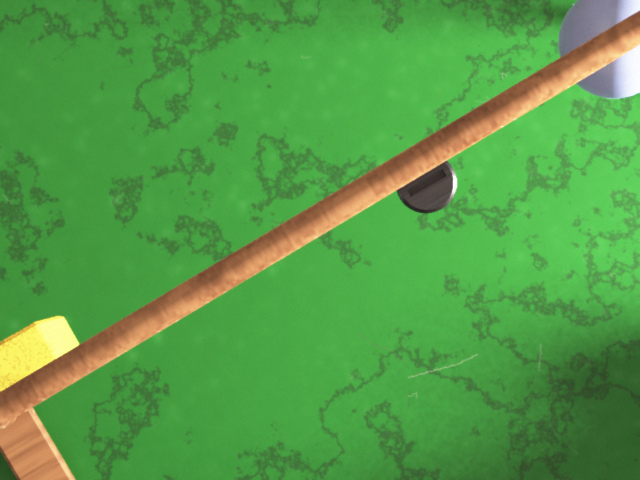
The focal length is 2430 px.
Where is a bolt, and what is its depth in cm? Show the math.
Pixel: (430, 190)
Edges: (407, 206), (455, 178)
Apparent size = sqrt((455 - 407)^2 + (206 - 178)^2) = 56 px
Physical size ≈ 2.8 cm
Depth = focal length * physical size / apparent size = 2430 * 2.8 / 56 = 121.5 cm
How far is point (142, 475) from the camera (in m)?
1.521
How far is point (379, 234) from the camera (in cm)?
152.2
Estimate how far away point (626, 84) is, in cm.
121.1
